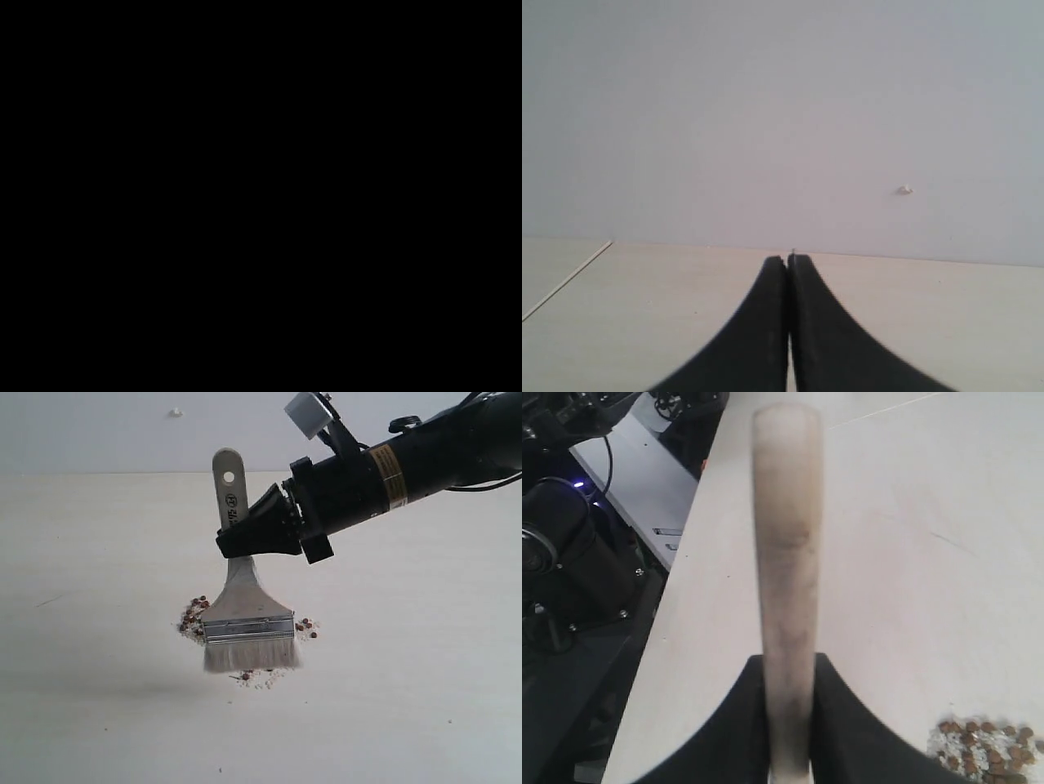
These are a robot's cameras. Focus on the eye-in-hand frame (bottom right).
Measured in 3D, the distance from the point at (556,620) to the handle located at (785,580) is 50 cm.
The estimated depth of the point at (719,652) from the camera is 42 cm.
Of the point at (881,716) and the handle located at (785,580), the more distant from the viewpoint is the point at (881,716).
Weighing the point at (556,620) against the point at (630,477) for camera distance, the nearer is the point at (556,620).
In this image, the depth of the point at (866,438) is roughly 66 cm.
The z-distance from the camera to the point at (975,462) is 51 cm.
The direct distance between the point at (866,438) and the point at (630,477) works out to 98 cm.
